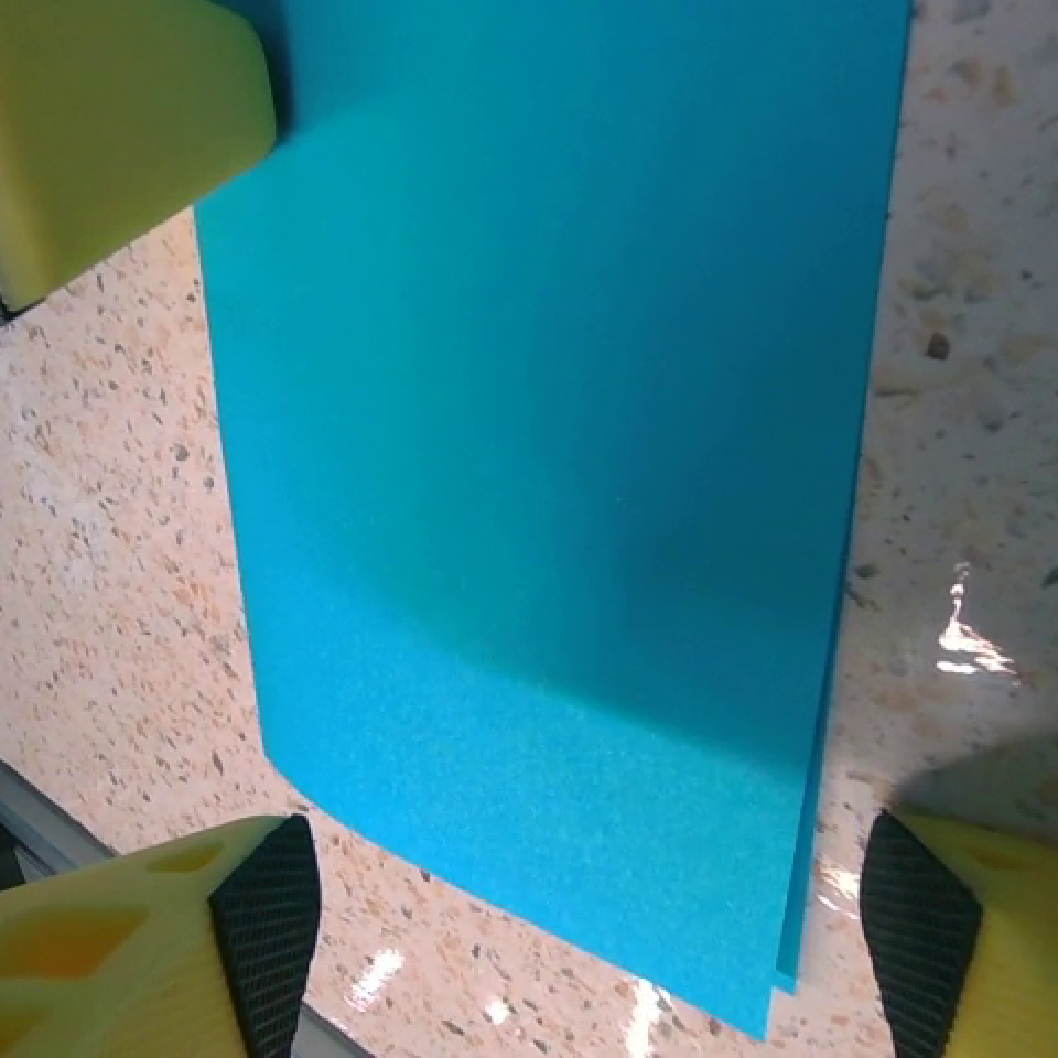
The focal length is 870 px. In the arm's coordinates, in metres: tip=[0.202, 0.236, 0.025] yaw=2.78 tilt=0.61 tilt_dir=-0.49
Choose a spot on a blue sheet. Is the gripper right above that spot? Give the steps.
Blue sheet: at (541, 285)
Where the gripper would land: (673, 770)
Error right in the picture ≈ -0.017 m
Error up in the picture ≈ 0.057 m
Picture right, in the arm's axes = (cos(yaw), sin(yaw)) = (cos(2.78), sin(2.78)) = (-0.935, 0.354)
Picture up, in the arm's axes = (-sin(yaw), cos(yaw)) = (-0.354, -0.935)
Move = error right × picture right + error up × picture up = -0.017 × (-0.935, 0.354) + 0.057 × (-0.354, -0.935) = (-0.004, -0.059) m
Goal = tip + move = (0.202, 0.236) + (-0.004, -0.059) = (0.198, 0.177) m
Distance to move = √((-0.004)² + (-0.059)²) = 0.059 m
Lined up (within 0.02 m)? 0.059 ≥ 0.02, so no
